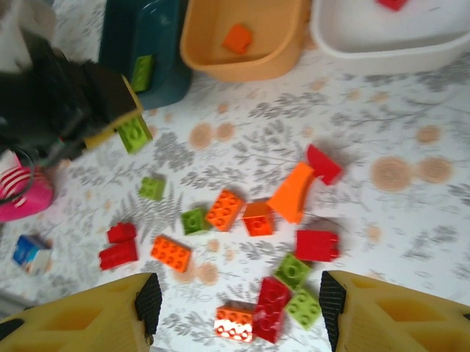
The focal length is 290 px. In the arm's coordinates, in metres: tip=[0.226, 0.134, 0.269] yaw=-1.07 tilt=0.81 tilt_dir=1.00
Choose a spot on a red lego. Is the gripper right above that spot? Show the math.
Red lego: pixel (317, 246)
Spot straight below the gripper: (344, 256)
Error right in the image ~ -0.022 m
Error up in the image ~ 0.012 m
Image right, in the arm's axes = (cos(yaw), sin(yaw)) = (cos(-1.07), sin(-1.07)) = (0.480, -0.877)
Image up, in the arm's axes = (-sin(yaw), cos(yaw)) = (0.877, 0.480)
Move = error right * image right + error up * image up = -0.022 * (0.480, -0.877) + 0.012 * (0.877, 0.480) = (0.000, 0.025) m
Goal = tip + move = (0.226, 0.134) + (0.000, 0.025) = (0.226, 0.159) m
Length of the move = sqrt(0.000**2 + 0.025**2) = 0.025 m
Lined up (within 0.02 m)? 0.025 >= 0.02, so no
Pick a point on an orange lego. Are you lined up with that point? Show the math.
Orange lego: pixel (288, 201)
Spot straight below the gripper: (344, 256)
Error right in the image ~ -0.051 m
Error up in the image ~ 0.062 m
Image right, in the arm's axes = (cos(yaw), sin(yaw)) = (cos(-1.07), sin(-1.07)) = (0.480, -0.877)
Image up, in the arm's axes = (-sin(yaw), cos(yaw)) = (0.877, 0.480)
Move = error right * image right + error up * image up = -0.051 * (0.480, -0.877) + 0.062 * (0.877, 0.480) = (0.030, 0.074) m
Goal = tip + move = (0.226, 0.134) + (0.030, 0.074) = (0.256, 0.208) m
Length of the move = sqrt(0.030**2 + 0.074**2) = 0.080 m
Lined up (within 0.02 m)? 0.080 >= 0.02, so no
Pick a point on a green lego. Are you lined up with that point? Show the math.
Green lego: pixel (292, 271)
Spot straight below the gripper: (344, 256)
Error right in the image ~ -0.055 m
Error up in the image ~ -0.015 m
Image right, in the arm's axes = (cos(yaw), sin(yaw)) = (cos(-1.07), sin(-1.07)) = (0.480, -0.877)
Image up, in the arm's axes = (-sin(yaw), cos(yaw)) = (0.877, 0.480)
Move = error right * image right + error up * image up = -0.055 * (0.480, -0.877) + (-0.015) * (0.877, 0.480) = (-0.040, 0.041) m
Goal = tip + move = (0.226, 0.134) + (-0.040, 0.041) = (0.186, 0.175) m
Length of the move = sqrt((-0.040)**2 + 0.041**2) = 0.057 m
Lined up (within 0.02 m)? 0.057 >= 0.02, so no
